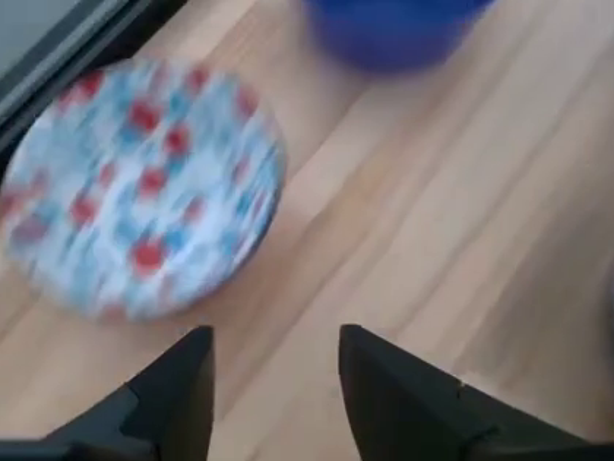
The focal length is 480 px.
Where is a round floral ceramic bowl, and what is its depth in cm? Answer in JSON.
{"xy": [143, 182], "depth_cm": 24.7}
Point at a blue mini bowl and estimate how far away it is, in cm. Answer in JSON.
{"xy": [388, 35], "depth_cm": 23.0}
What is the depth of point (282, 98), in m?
0.27
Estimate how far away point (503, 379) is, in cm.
20.4
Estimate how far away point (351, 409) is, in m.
0.10
